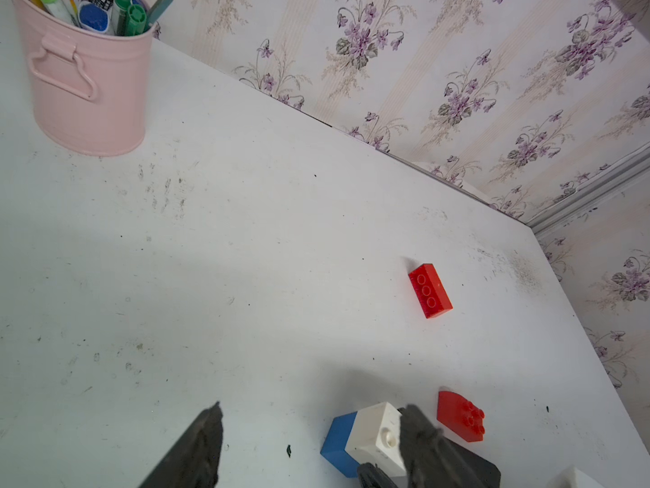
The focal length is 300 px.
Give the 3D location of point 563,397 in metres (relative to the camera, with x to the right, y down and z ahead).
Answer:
(0.378, 0.229, 0.494)

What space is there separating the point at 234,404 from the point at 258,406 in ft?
0.069

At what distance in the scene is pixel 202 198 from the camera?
331mm

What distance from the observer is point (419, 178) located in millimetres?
634

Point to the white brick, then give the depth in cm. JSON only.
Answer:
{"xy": [376, 432], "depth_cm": 21.6}

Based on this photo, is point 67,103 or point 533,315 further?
point 533,315

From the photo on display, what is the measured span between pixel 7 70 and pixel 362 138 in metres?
0.519

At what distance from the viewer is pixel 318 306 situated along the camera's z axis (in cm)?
33.8

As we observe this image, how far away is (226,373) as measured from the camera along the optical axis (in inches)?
9.94

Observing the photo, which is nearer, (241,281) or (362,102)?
(241,281)

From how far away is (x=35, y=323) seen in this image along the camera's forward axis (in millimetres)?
204

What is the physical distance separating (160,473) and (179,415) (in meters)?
0.185

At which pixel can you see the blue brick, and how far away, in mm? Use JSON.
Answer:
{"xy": [337, 444], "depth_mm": 247}

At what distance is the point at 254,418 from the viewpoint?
0.247 meters

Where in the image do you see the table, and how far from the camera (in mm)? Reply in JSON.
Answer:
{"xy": [165, 287], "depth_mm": 262}

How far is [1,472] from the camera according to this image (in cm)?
16.4

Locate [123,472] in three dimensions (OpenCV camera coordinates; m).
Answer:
(-0.132, 0.139, 0.190)

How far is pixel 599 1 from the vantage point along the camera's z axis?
495mm

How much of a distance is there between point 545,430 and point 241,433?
1.418ft
